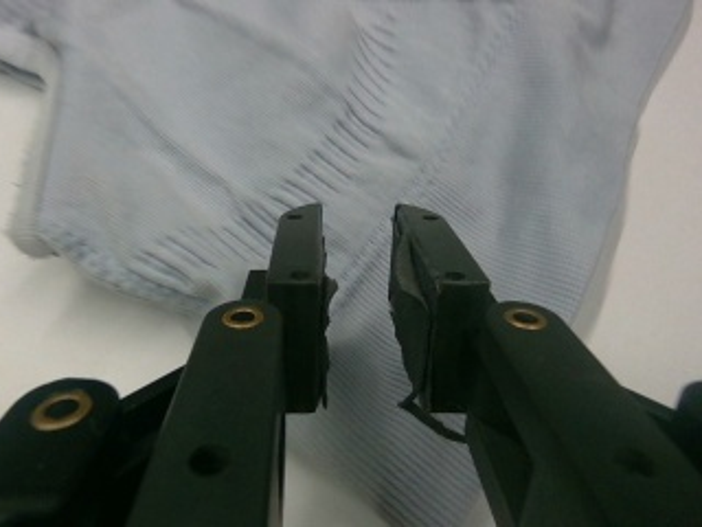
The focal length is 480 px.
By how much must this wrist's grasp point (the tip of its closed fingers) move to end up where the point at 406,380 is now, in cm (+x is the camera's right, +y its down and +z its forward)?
(1.4, 3.1, 0.0)

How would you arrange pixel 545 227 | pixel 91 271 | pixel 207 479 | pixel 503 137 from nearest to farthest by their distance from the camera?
pixel 207 479, pixel 91 271, pixel 545 227, pixel 503 137

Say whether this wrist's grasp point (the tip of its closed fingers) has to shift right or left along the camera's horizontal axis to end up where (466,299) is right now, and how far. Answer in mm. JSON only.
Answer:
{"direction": "right", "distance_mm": 21}

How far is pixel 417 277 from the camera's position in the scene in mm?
91

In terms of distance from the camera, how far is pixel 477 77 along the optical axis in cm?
18.1

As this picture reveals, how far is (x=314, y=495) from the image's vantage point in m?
0.111

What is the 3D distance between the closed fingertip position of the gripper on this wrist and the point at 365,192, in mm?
45

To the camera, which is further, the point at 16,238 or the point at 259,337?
the point at 16,238

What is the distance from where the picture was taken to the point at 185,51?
15.9 centimetres

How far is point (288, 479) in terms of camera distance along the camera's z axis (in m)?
0.113

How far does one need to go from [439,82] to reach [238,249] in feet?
0.341

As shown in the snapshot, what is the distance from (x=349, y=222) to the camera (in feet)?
0.463

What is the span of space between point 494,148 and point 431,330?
0.103 metres

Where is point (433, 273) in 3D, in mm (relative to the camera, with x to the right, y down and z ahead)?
(14, 2, 84)

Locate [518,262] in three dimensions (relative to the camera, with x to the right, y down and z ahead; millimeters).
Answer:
(47, 0, 138)

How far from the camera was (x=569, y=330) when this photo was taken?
0.073m

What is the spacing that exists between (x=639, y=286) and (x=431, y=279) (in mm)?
87

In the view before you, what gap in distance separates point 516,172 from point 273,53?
93 millimetres

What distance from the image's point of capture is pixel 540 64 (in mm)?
185

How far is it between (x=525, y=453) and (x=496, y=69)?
15.8 cm

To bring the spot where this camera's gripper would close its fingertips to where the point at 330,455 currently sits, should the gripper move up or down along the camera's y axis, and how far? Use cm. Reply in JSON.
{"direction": "down", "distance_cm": 5.0}

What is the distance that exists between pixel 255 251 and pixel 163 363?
41 millimetres

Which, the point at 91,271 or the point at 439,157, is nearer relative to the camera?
the point at 91,271

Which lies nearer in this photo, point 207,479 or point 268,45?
point 207,479

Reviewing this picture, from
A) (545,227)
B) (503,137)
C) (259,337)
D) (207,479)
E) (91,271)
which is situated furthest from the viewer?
(503,137)

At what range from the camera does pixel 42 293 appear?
14.3 centimetres

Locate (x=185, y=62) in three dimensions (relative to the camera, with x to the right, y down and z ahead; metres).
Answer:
(-0.056, -0.068, 0.158)
